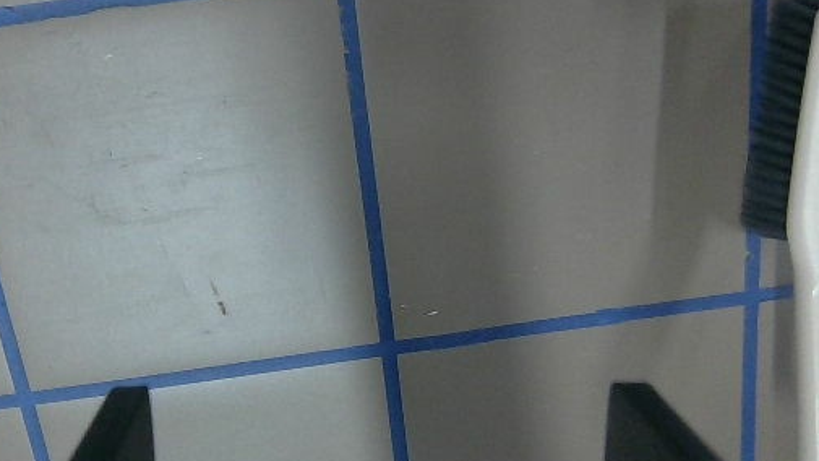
my fingertips and the handle at (808, 228): how far apart? [inches]
14.7
